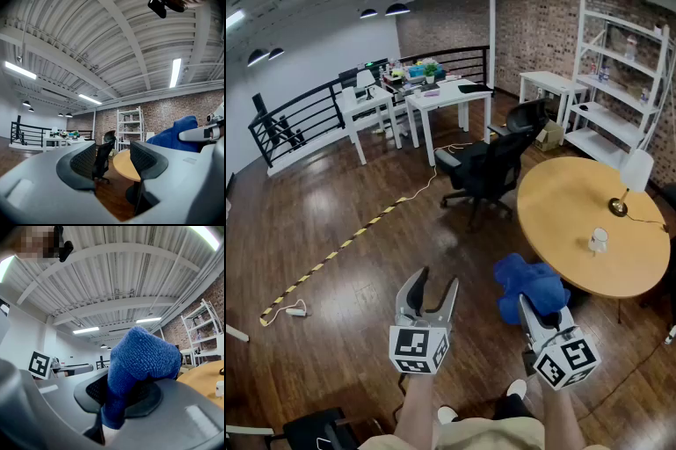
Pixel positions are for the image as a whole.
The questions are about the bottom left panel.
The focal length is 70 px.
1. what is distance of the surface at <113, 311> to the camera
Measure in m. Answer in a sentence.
The depth of the surface at <113, 311> is 2.5 m.
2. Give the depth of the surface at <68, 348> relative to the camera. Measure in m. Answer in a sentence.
From the viewpoint of this photo, the surface at <68, 348> is 3.0 m away.
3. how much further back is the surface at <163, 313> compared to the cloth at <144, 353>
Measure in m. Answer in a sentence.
The extra depth of the surface at <163, 313> over the cloth at <144, 353> is 2.7 m.
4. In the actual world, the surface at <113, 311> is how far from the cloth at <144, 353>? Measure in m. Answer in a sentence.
The vector from the surface at <113, 311> to the cloth at <144, 353> has a length of 2.7 m.
